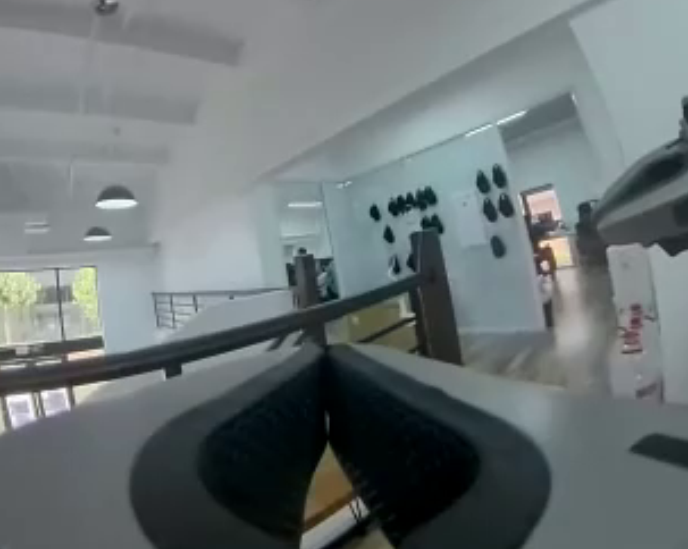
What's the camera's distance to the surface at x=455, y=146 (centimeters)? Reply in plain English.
It's 379 centimetres away.
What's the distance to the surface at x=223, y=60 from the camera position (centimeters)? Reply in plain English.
Its depth is about 321 centimetres.
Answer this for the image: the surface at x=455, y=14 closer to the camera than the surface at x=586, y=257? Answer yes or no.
Yes
